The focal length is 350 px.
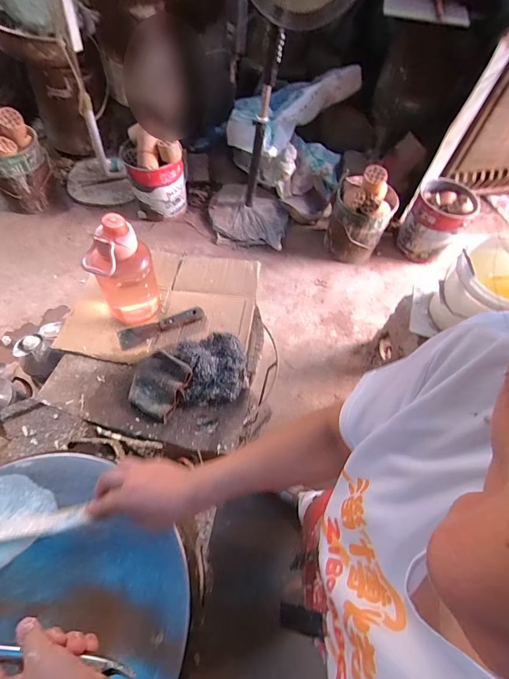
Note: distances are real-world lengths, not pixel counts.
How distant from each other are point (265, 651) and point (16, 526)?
1126 mm

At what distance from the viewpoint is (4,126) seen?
1.708m

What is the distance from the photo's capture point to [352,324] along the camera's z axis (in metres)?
1.716

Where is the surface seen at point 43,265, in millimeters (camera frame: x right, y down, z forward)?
(-1065, -376, 1771)

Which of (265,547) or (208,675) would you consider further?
(265,547)

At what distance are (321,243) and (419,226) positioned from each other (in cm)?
49.5

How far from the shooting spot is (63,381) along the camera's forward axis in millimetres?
679

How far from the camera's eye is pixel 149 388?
669mm

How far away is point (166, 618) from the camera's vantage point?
42.7 cm

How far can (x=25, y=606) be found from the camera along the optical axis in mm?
420

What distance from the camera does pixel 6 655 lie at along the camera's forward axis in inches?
13.17

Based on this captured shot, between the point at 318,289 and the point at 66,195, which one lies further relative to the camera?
the point at 66,195

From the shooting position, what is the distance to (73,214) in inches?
78.62

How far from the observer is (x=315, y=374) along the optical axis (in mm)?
1572

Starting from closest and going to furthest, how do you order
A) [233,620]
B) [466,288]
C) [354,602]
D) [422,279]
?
[354,602] < [466,288] < [233,620] < [422,279]

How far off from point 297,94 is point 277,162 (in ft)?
1.176

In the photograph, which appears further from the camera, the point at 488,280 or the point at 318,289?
the point at 318,289

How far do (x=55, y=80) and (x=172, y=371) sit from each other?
2096mm

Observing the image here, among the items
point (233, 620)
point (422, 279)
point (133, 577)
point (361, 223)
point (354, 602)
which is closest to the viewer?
point (354, 602)

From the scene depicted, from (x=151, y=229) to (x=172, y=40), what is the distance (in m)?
0.990

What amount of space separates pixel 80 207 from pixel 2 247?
45.3 centimetres

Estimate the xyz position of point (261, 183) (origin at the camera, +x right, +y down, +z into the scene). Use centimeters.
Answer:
(3.8, -87.8, 196.5)

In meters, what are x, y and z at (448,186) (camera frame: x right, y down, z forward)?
(1.010, -0.801, 1.826)
